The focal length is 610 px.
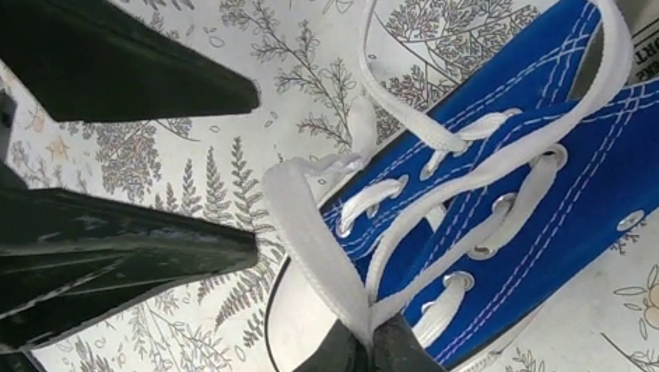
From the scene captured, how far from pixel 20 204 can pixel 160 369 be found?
223 millimetres

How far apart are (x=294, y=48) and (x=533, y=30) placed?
0.139 meters

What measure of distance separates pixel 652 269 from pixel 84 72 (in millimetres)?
199

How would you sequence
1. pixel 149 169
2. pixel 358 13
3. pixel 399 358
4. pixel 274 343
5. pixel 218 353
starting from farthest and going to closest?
pixel 149 169 → pixel 218 353 → pixel 274 343 → pixel 358 13 → pixel 399 358

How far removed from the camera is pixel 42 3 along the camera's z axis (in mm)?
180

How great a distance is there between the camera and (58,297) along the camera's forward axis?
0.614 ft

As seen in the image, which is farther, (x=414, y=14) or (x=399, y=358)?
(x=414, y=14)

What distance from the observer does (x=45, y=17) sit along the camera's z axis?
18.4cm

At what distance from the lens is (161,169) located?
34.5 centimetres

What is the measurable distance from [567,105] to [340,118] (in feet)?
0.440

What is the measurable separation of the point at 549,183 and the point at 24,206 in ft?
0.432

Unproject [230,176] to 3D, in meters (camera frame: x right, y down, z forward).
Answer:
(-0.050, -0.004, 0.314)

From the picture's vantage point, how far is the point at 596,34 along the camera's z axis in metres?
0.149

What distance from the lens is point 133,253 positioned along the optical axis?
0.174m

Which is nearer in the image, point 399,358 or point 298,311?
point 399,358

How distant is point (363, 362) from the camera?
0.337 feet

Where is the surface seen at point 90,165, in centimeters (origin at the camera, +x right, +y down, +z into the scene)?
(-14.6, -1.2, 38.4)

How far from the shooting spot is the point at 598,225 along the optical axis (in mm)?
163

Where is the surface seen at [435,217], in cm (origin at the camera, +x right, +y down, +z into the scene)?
(3.1, 0.9, 17.3)

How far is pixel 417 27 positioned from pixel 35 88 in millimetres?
142

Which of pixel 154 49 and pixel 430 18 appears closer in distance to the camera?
pixel 154 49

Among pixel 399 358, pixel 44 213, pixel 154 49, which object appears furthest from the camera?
pixel 154 49

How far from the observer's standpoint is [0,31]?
188 mm
